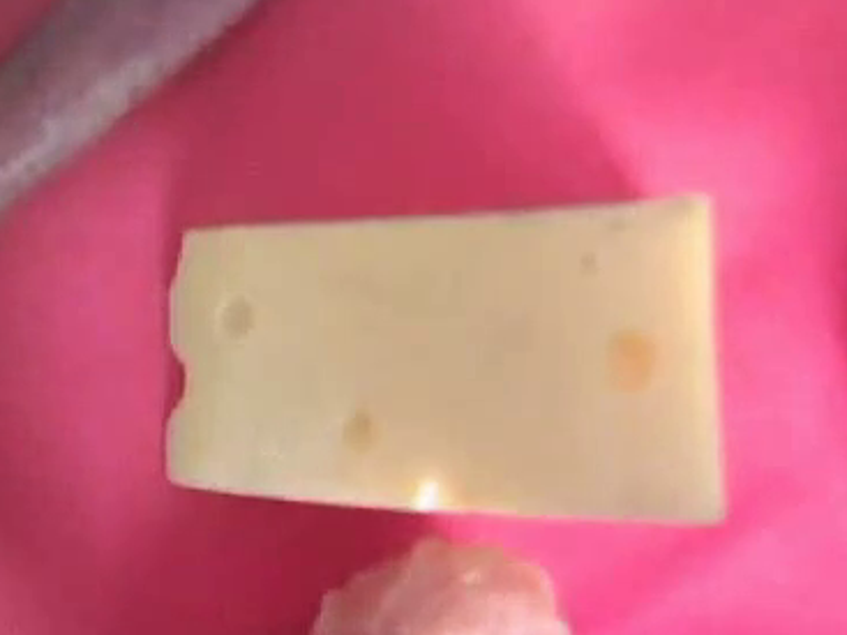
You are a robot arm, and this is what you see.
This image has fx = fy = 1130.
Input: From the camera's viewpoint, should the spoon handle at [21, 109] be moved right or left to close the sideways gap to the cheese wedge at [446, 363]?
Output: right
Input: Starting above the spoon handle at [21, 109], does the gripper need to move right in the image to reach the cheese wedge at [446, 363]?
Output: yes
